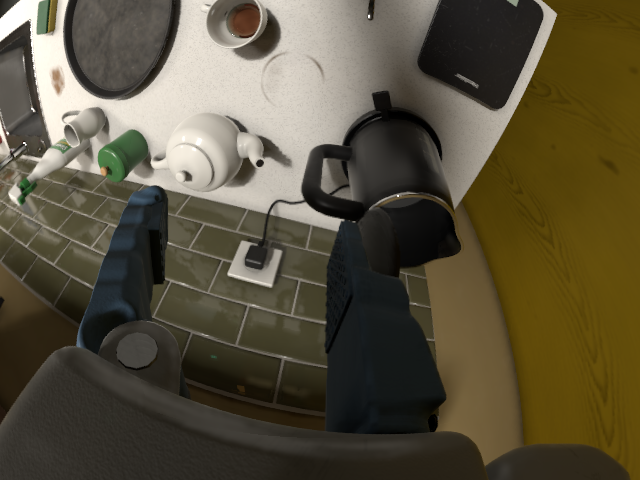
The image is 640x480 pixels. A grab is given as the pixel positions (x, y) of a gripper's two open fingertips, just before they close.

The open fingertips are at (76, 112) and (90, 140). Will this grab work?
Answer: Yes

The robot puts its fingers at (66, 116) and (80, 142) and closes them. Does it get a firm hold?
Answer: No

